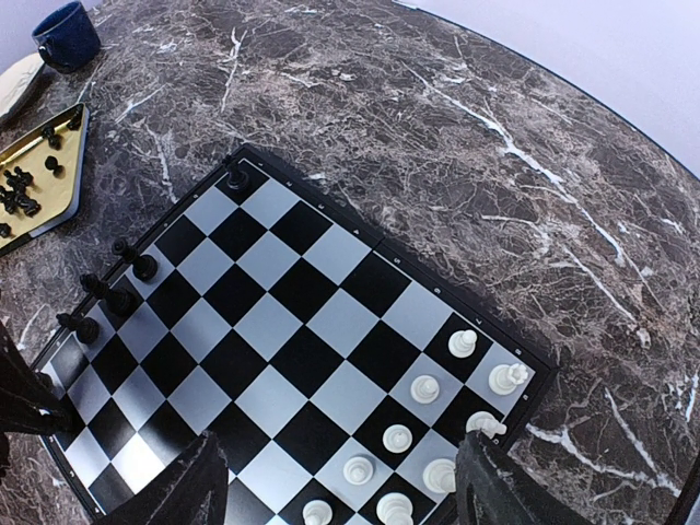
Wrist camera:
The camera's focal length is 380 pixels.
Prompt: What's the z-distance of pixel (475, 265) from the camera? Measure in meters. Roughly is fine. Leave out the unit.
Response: 0.25

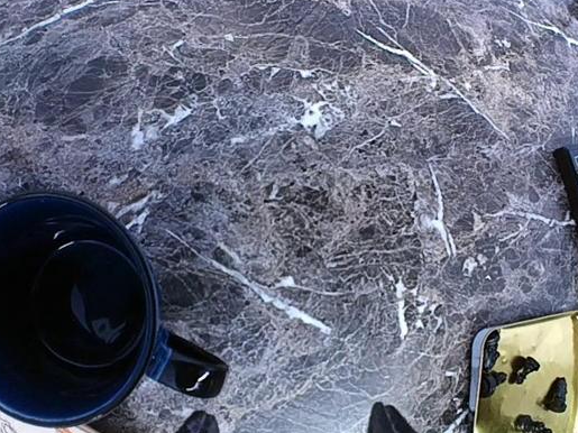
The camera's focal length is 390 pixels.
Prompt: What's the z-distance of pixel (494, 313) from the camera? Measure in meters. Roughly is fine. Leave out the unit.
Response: 0.27

